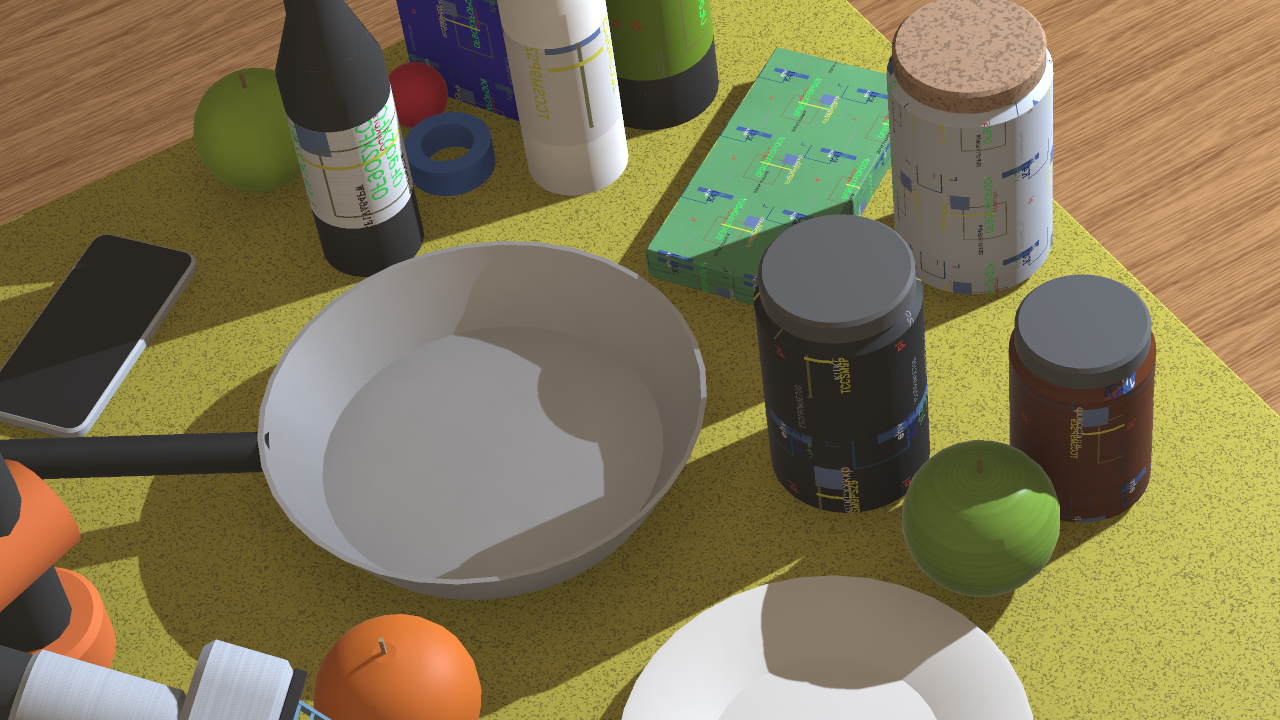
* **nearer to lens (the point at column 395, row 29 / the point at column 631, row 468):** The point at column 631, row 468
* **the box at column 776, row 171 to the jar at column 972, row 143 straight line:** 0.17m
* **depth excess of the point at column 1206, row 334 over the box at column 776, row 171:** 0.71m
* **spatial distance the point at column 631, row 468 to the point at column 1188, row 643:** 0.31m
